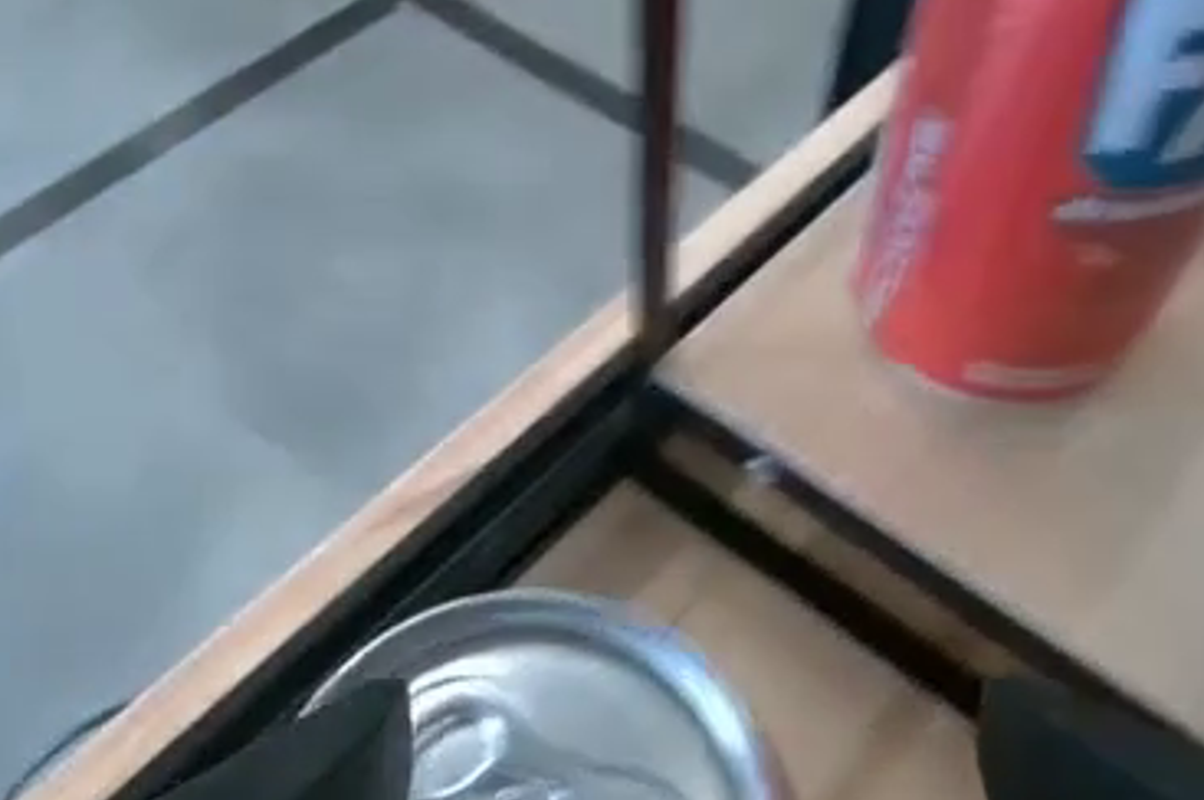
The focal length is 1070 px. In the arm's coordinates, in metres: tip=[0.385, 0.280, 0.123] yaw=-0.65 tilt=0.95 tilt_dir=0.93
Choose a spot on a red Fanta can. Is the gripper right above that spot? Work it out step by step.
Red Fanta can: pixel (1113, 60)
Going straight down, the gripper lands at: (703, 743)
Offset right in the picture ≈ 0.067 m
Offset up in the picture ≈ 0.104 m
Picture right, in the arm's axes = (cos(yaw), sin(yaw)) = (cos(-0.65), sin(-0.65)) = (0.796, -0.605)
Picture up, in the arm's axes = (-sin(yaw), cos(yaw)) = (0.605, 0.796)
Move = offset right × picture right + offset up × picture up = 0.067 × (0.796, -0.605) + 0.104 × (0.605, 0.796) = (0.116, 0.042) m
Goal = tip + move = (0.385, 0.280) + (0.116, 0.042) = (0.501, 0.322) m
Length of the move = √(0.116² + 0.042²) = 0.123 m
Lined up (within 0.02 m)? 0.123 ≥ 0.02, so no
